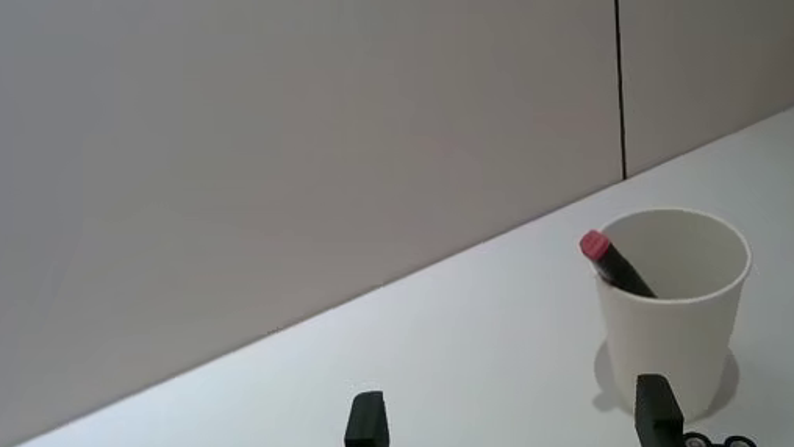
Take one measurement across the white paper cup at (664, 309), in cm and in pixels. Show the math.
Physical size ≈ 7.3 cm
Endpoints: (598, 297), (734, 323)
Size in the image = sqrt((734 - 598)^2 + (323 - 297)^2) = 138 px
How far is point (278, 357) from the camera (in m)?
0.476
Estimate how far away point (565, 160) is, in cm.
58.3
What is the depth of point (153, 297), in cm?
45.2
